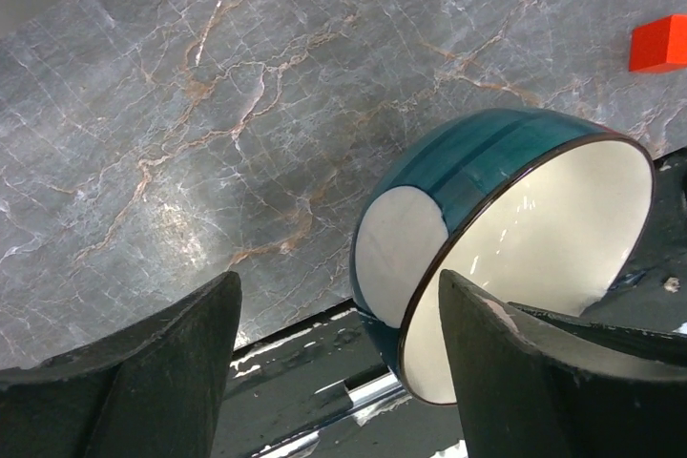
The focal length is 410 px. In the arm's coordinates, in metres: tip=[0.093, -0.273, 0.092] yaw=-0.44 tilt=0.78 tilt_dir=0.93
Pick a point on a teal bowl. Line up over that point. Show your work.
Teal bowl: at (551, 193)
Going straight down, the gripper lands at: (309, 246)
Error right in the image ≈ 0.080 m
Error up in the image ≈ 0.031 m
Image right, in the arm's axes = (cos(yaw), sin(yaw)) = (cos(-0.44), sin(-0.44)) = (0.905, -0.426)
Image up, in the arm's axes = (-sin(yaw), cos(yaw)) = (0.426, 0.905)
Move = error right · image right + error up · image up = 0.080 · (0.905, -0.426) + 0.031 · (0.426, 0.905) = (0.086, -0.006) m
Goal = tip + move = (0.093, -0.273) + (0.086, -0.006) = (0.179, -0.279) m
Distance to move = √(0.086² + (-0.006)²) = 0.086 m
Lined up to begin with (within 0.02 m)? 0.086 ≥ 0.02, so no
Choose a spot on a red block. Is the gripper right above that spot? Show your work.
Red block: at (669, 42)
Going straight down, the gripper lands at: (309, 246)
Error right in the image ≈ 0.198 m
Error up in the image ≈ 0.111 m
Image right, in the arm's axes = (cos(yaw), sin(yaw)) = (cos(-0.44), sin(-0.44)) = (0.905, -0.426)
Image up, in the arm's axes = (-sin(yaw), cos(yaw)) = (0.426, 0.905)
Move = error right · image right + error up · image up = 0.198 · (0.905, -0.426) + 0.111 · (0.426, 0.905) = (0.226, 0.016) m
Goal = tip + move = (0.093, -0.273) + (0.226, 0.016) = (0.319, -0.257) m
Distance to move = √(0.226² + 0.016²) = 0.227 m
Lined up (within 0.02 m)? 0.227 ≥ 0.02, so no
